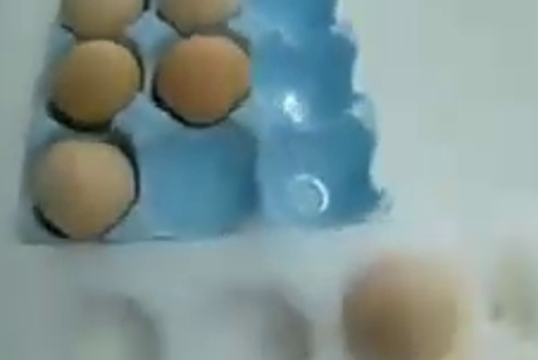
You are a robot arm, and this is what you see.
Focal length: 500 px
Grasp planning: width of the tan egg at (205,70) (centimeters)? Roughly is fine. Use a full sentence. To grasp the tan egg at (205,70), the gripper must open about 4 cm.
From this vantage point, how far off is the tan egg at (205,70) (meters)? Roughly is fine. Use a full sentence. From the viewpoint of this photo, the tan egg at (205,70) is 0.19 m away.
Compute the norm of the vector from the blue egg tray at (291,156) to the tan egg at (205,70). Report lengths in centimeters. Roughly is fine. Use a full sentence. A string stretched from the blue egg tray at (291,156) to the tan egg at (205,70) would measure 5 cm.
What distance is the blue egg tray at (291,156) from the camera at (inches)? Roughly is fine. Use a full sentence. The distance from the camera to the blue egg tray at (291,156) is 8 in.
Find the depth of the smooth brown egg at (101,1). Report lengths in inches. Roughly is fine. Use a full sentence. The smooth brown egg at (101,1) appears at a camera distance of 8 in.
